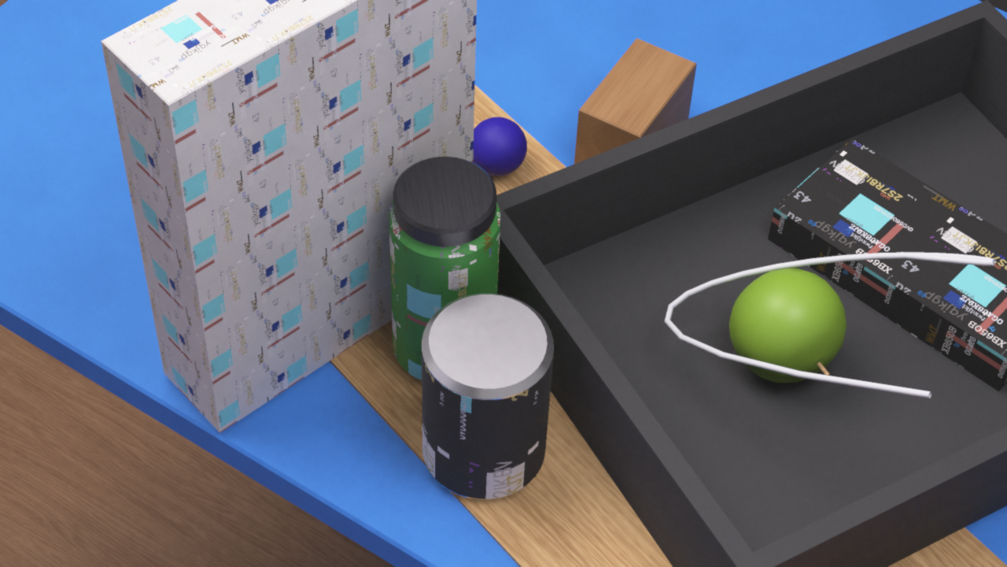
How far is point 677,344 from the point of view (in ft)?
3.850

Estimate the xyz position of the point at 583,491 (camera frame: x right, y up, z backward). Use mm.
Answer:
(47, -123, -1106)

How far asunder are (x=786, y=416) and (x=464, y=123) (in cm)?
26.7

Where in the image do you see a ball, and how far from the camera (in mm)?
[499, 146], 1233 mm

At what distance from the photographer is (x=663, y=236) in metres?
1.229

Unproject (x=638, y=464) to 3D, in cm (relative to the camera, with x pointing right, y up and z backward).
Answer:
(7.7, -10.3, -106.4)

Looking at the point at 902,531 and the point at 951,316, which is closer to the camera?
the point at 902,531

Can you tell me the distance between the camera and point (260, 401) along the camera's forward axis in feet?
3.719

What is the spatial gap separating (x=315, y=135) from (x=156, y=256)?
0.120 meters

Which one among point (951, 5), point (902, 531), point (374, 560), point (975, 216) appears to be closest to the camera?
point (902, 531)

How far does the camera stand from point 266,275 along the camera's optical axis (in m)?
1.054

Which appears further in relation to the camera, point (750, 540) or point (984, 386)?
point (984, 386)

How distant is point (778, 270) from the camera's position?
1.134m

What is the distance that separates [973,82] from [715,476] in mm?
379

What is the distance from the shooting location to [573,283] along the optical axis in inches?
47.34

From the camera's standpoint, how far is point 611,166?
1.170 meters

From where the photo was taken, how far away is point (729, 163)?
1.236 meters

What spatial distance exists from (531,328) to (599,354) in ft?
0.179
